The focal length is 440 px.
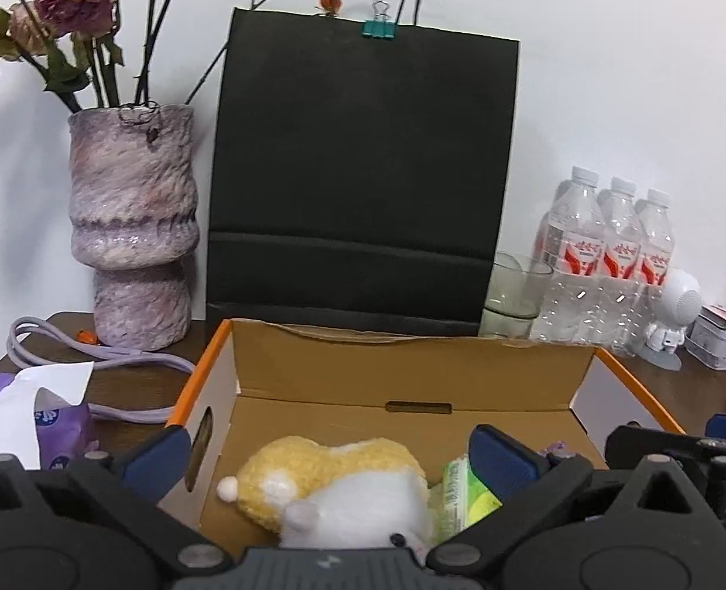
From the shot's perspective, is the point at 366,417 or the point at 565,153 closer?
the point at 366,417

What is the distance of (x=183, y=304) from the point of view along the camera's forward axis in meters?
0.422

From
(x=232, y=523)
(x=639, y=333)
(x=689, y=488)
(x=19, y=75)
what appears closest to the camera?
(x=689, y=488)

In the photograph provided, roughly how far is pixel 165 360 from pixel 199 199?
0.173 metres

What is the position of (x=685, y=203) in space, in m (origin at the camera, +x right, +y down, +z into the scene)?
(0.464, -0.137, 0.492)

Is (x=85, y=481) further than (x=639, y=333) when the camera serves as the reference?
No

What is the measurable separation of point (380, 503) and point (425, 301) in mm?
249

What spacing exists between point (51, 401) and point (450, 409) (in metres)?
0.302

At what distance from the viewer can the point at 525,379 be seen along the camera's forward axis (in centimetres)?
35.8

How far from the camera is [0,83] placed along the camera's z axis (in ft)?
1.204

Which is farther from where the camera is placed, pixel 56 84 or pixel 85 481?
pixel 56 84

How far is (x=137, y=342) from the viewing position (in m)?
0.385

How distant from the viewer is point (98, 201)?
321 millimetres

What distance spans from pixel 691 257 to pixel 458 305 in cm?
43.8

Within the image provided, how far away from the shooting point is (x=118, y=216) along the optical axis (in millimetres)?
326

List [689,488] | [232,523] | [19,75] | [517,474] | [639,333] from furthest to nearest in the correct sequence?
[639,333]
[19,75]
[232,523]
[517,474]
[689,488]

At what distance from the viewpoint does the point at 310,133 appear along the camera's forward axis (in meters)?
0.339

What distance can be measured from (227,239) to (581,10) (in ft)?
1.597

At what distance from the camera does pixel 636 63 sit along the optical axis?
0.421 metres

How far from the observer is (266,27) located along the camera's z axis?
0.307 m

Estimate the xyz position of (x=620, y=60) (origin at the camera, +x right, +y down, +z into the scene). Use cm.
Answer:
(32.6, -29.6, 42.0)

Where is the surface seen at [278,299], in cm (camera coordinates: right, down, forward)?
(-7.3, 0.4, 37.9)

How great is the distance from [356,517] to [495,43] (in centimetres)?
35.7
